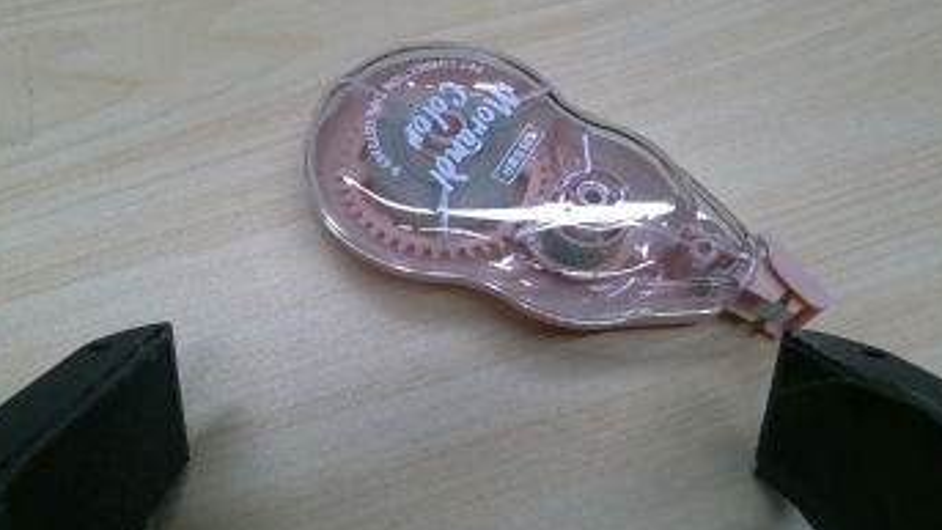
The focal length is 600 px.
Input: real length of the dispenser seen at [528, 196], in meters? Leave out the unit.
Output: 0.093
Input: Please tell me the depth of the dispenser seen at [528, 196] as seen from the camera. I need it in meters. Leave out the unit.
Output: 0.104
